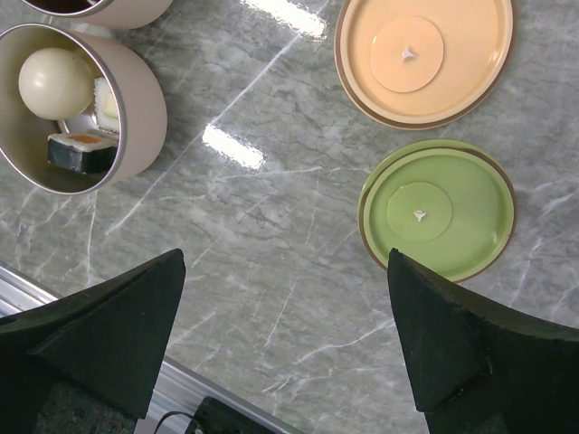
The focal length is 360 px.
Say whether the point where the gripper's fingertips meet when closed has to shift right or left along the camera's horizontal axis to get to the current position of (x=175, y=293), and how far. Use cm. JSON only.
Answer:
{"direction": "left", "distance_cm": 4.2}

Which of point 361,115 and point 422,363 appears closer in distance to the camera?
point 422,363

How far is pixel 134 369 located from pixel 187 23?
0.254 m

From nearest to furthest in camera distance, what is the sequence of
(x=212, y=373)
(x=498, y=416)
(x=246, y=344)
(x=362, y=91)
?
(x=498, y=416), (x=362, y=91), (x=246, y=344), (x=212, y=373)

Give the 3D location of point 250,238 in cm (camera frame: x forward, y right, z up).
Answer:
(31.7, -4.1, -2.1)

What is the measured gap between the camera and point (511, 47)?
225mm

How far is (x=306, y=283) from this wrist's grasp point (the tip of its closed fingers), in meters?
0.176

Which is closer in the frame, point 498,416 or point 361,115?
point 498,416

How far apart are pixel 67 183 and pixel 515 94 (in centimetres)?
33.4

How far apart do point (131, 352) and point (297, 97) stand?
216 mm

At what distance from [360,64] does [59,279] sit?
0.376 meters

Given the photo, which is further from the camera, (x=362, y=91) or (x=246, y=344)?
(x=246, y=344)

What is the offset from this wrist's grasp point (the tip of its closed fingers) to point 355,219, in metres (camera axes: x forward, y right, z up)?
(0.141, 0.054, 0.015)

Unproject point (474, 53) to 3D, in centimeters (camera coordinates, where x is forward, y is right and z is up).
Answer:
(22.9, 11.6, 10.5)

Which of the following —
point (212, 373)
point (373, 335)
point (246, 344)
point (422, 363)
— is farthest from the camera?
point (212, 373)

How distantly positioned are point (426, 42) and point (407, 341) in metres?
0.196

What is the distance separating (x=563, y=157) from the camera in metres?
0.244

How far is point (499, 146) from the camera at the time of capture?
25.1 cm

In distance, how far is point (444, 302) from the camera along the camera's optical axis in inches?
3.58

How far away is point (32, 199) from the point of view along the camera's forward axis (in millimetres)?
356

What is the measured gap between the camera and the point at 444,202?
0.260m

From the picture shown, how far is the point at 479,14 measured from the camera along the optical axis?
222 mm

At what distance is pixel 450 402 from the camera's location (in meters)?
0.087

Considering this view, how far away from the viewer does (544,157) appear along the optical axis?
0.247 meters

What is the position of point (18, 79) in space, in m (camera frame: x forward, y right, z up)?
(0.266, -0.209, 0.103)

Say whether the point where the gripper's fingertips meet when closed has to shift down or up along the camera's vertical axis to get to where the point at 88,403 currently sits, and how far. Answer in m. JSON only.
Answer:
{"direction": "down", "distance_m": 0.026}

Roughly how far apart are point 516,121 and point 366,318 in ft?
0.641
